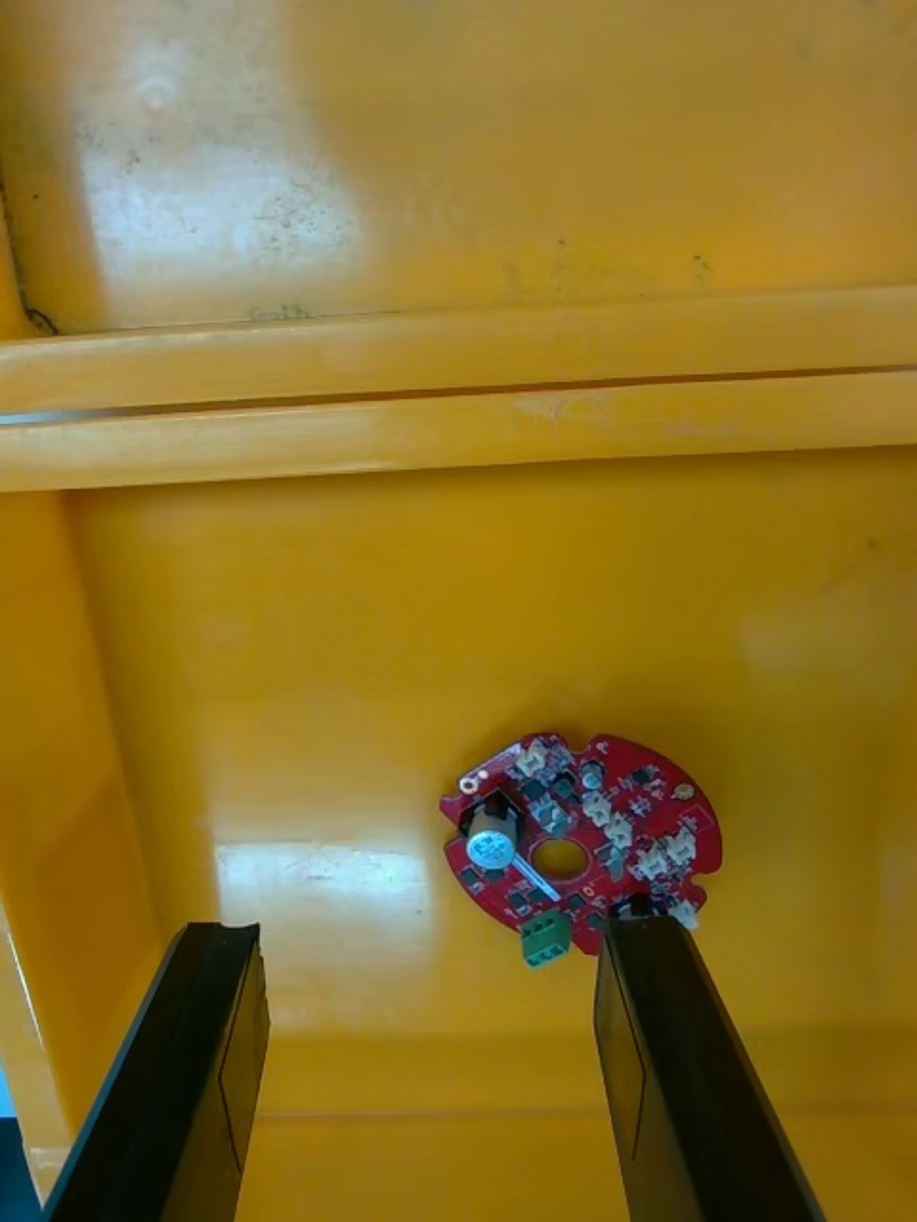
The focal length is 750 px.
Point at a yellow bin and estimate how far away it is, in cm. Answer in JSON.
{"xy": [319, 422], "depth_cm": 16.1}
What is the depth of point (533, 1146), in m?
0.291
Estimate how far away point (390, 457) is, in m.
0.162
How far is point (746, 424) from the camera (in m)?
0.157
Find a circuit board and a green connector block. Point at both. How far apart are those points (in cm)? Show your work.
Circuit board: at (631, 821), depth ≈ 24.4 cm
Green connector block: at (543, 940), depth ≈ 26.2 cm
Gap in the image plane ≈ 5.4 cm
Depth gap = 26.2 − 24.4 = 1.8 cm
Straight-line distance = √(gap in the image plane² + depth gap²) = √(5.4² + 1.8²) = 5.7 cm
